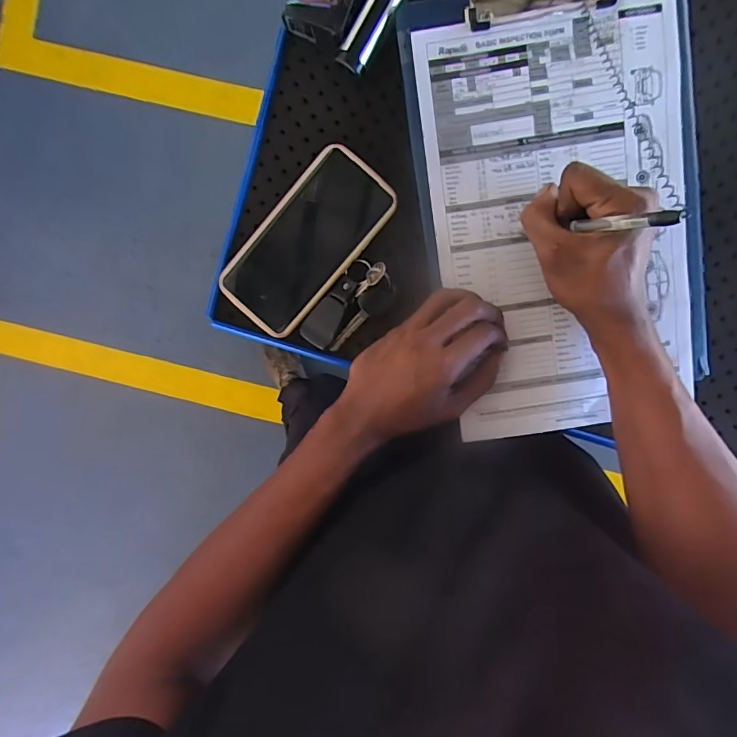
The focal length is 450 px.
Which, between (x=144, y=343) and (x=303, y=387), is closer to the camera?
(x=303, y=387)

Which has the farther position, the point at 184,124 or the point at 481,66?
the point at 184,124

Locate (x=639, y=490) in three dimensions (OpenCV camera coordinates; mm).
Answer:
(204, 92, 340)

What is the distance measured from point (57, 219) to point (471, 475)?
1.50 meters

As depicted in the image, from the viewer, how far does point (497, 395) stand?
40.5 cm

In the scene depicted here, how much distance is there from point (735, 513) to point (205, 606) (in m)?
0.37

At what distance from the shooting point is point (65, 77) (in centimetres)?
139.6

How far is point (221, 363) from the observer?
1.36 m

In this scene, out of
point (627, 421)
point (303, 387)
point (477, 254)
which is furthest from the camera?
point (303, 387)

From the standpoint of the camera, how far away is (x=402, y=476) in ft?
1.24

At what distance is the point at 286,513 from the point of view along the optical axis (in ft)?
1.18

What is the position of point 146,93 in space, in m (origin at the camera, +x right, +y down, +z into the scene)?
(-0.678, -0.837, 1.371)

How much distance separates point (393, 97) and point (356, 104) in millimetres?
34

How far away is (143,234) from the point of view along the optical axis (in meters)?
1.37

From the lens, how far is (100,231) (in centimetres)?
135.4

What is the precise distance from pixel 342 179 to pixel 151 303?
3.532 ft

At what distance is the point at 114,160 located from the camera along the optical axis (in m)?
1.38

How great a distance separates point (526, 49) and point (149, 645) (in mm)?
541

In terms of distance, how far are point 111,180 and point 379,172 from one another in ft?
4.30

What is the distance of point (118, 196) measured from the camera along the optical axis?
1365 millimetres

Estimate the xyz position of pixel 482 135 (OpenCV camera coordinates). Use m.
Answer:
(0.094, -0.194, 0.374)

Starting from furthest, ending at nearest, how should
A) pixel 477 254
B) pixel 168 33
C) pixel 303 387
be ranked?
pixel 168 33
pixel 303 387
pixel 477 254
